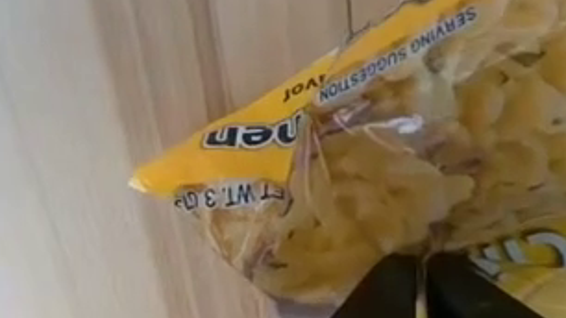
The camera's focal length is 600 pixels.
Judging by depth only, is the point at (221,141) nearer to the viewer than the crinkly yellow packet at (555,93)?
No.
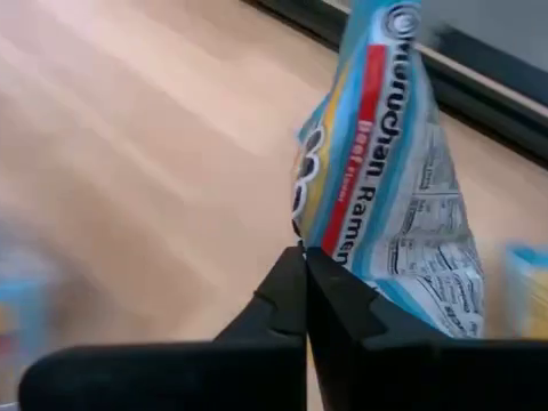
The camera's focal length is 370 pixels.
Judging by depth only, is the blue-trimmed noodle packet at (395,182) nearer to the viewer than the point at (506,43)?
Yes.
